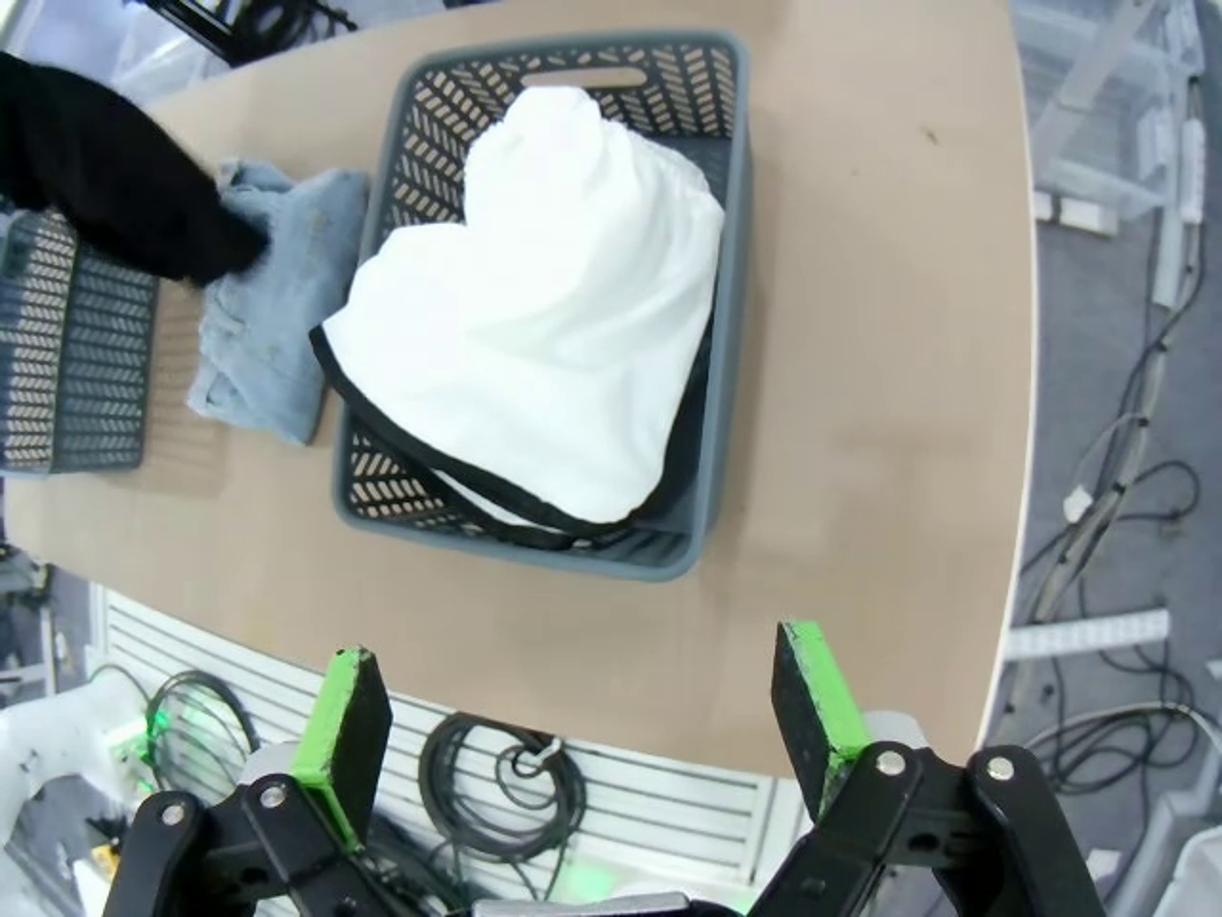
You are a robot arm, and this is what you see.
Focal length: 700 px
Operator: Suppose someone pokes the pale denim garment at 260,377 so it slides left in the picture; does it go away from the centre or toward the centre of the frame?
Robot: away from the centre
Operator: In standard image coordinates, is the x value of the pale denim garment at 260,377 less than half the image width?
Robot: yes
